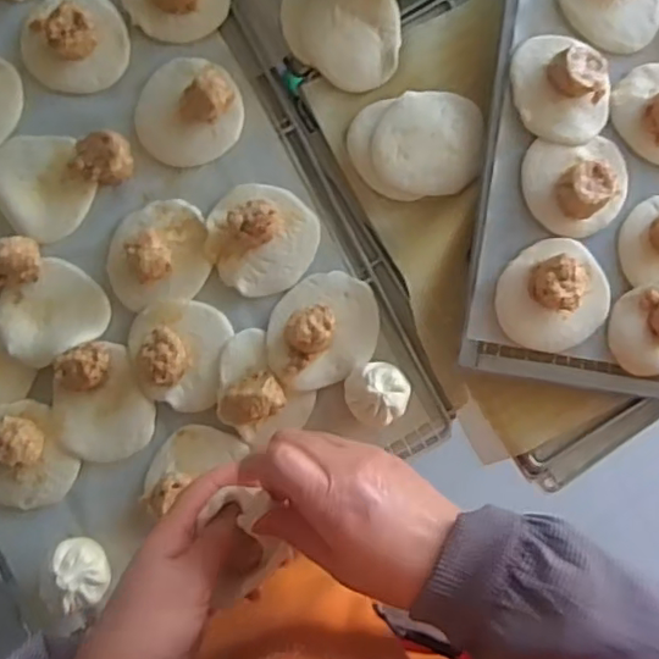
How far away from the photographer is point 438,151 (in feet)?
1.910

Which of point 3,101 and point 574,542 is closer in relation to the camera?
point 574,542

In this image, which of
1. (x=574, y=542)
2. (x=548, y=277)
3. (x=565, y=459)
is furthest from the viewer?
(x=565, y=459)

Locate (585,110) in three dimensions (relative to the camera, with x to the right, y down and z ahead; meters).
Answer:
(0.214, -0.183, 0.580)

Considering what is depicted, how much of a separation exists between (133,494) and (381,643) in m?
0.265

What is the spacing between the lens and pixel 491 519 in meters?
0.371

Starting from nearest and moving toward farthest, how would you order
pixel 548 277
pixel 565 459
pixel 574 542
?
pixel 574 542
pixel 548 277
pixel 565 459

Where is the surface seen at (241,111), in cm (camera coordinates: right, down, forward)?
(-7.6, -18.8, 59.4)

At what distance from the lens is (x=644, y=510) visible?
61.79 inches

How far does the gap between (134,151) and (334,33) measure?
0.643 feet

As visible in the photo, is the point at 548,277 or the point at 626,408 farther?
the point at 626,408

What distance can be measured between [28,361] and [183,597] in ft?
0.942

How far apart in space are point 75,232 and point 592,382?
1.524 feet

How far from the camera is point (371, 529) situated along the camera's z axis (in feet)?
1.168

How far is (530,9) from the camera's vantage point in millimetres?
590

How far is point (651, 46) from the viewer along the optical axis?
61.9cm

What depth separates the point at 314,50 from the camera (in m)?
0.585

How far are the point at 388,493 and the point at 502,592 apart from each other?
73mm

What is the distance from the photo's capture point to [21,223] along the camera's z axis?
571mm

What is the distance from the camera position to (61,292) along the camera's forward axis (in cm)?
57.0

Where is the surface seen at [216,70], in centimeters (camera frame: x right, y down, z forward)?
(-9.5, -21.8, 57.8)

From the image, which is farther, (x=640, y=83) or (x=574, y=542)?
(x=640, y=83)

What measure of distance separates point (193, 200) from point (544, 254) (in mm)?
298
